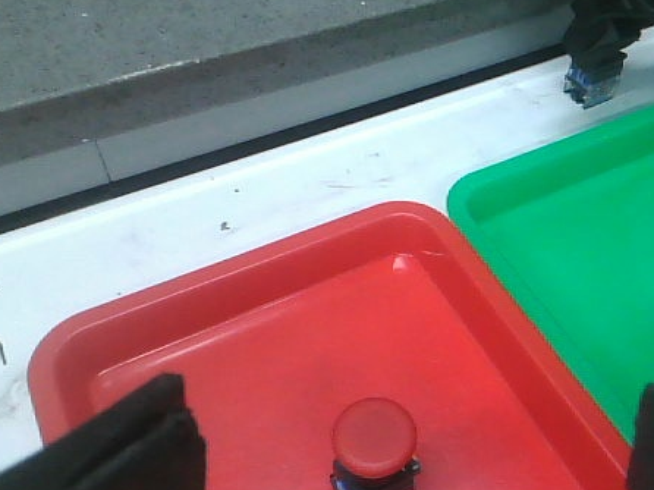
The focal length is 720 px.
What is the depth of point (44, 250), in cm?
47.8
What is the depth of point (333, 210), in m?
0.512
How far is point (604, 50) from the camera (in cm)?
53.9
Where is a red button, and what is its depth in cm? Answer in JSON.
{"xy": [374, 433], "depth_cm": 32.1}
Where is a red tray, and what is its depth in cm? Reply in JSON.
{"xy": [371, 304], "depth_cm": 46.0}
